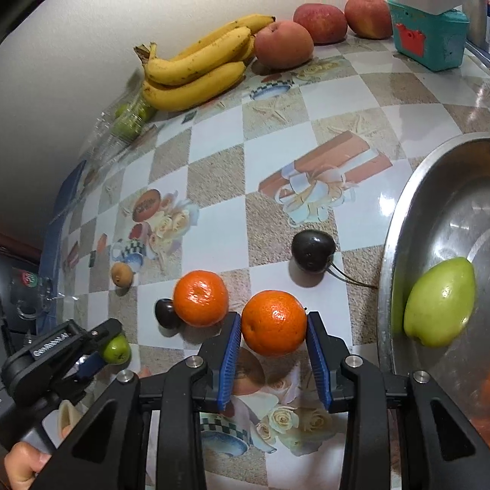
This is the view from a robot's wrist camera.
estimated width of the dark cherry at pixel [312, 247]:
26 mm
estimated width of the orange at pixel [274, 320]:
33 mm
depth reading for the orange at pixel [274, 320]:
105 mm
dist the steel bowl at pixel [461, 204] to the green pear at pixel [440, 303]:
82 mm
